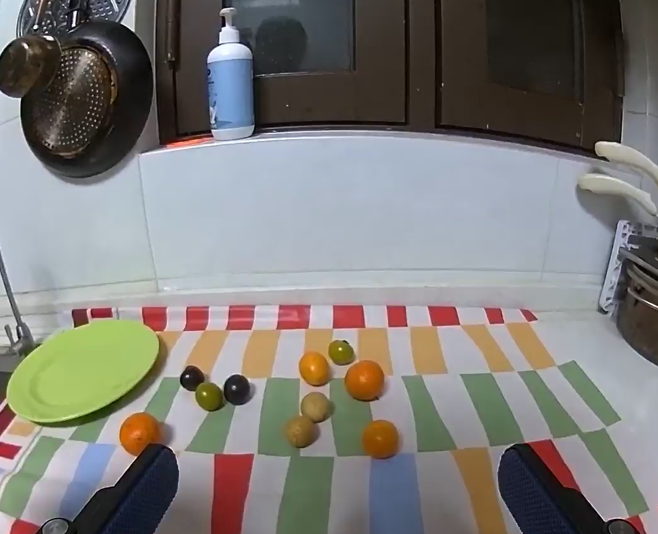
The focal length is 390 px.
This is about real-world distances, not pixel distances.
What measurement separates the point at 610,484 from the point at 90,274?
716 millimetres

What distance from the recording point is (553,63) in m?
0.505

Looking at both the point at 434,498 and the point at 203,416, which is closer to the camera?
the point at 434,498

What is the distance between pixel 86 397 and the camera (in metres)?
0.366

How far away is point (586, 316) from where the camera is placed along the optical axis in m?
0.539

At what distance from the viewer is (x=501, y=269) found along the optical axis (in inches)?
21.71

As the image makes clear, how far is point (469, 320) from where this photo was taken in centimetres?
52.1

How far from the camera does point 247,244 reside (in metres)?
0.530

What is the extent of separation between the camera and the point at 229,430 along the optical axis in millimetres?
336

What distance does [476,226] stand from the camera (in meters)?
0.528

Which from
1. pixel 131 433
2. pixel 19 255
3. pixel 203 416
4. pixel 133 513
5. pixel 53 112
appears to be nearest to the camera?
pixel 133 513

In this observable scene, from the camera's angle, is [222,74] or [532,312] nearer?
[222,74]

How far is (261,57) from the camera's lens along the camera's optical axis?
0.513m

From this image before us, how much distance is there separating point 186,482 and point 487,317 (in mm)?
443

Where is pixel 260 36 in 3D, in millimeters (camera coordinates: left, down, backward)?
(101, -348, -503)

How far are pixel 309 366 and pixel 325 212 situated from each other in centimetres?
21.5

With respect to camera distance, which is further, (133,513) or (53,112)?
(53,112)

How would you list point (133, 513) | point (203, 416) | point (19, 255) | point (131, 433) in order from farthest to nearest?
point (19, 255) > point (203, 416) > point (131, 433) > point (133, 513)

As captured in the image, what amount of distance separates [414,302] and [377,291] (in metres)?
0.056

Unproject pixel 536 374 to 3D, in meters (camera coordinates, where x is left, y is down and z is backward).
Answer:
(-0.246, 0.120, -0.404)

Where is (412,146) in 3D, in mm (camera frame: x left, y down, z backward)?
(-107, -160, -488)

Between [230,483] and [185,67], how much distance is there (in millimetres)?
543

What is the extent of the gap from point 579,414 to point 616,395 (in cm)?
8.3
